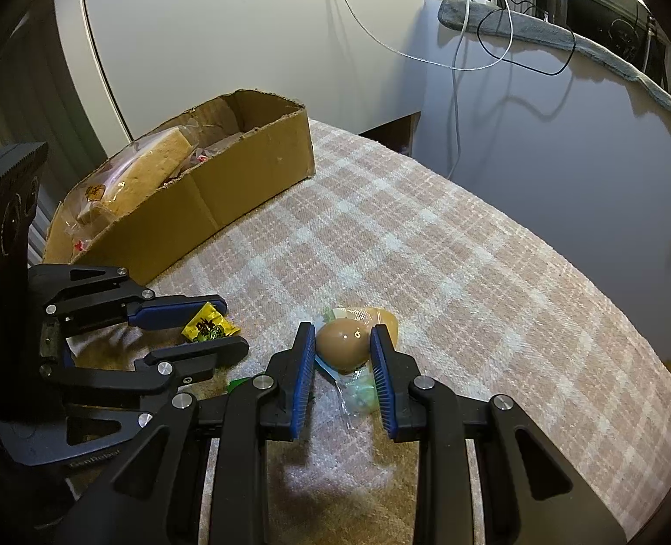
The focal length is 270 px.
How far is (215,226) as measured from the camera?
187 millimetres

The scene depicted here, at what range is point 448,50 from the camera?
15.68 inches

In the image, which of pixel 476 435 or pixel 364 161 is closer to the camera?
pixel 476 435

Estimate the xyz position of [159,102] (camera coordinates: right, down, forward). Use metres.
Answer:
(-0.237, -0.224, 0.245)

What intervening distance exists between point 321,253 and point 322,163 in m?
0.108

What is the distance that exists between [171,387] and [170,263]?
11.9 centimetres

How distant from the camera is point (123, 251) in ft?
0.451

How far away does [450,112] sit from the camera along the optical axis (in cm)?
52.3

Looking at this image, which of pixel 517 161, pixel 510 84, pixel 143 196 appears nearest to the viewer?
pixel 143 196

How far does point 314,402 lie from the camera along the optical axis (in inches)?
4.77

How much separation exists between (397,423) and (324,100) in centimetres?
49.9

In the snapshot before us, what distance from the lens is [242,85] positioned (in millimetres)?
308

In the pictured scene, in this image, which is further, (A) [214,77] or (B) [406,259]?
(A) [214,77]

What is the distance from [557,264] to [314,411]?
0.192 meters

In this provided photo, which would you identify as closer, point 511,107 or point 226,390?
point 226,390

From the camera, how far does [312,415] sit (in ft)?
0.385

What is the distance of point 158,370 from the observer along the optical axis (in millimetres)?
90

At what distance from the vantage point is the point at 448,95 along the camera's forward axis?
49.2cm

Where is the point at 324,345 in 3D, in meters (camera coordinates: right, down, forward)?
(-0.005, 0.035, 0.125)

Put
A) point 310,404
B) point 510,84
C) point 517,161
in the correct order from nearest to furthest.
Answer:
point 310,404, point 510,84, point 517,161

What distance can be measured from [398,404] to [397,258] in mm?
107

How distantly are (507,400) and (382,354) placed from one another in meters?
0.049

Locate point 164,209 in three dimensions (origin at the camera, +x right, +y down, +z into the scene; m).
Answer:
(-0.112, -0.040, 0.145)
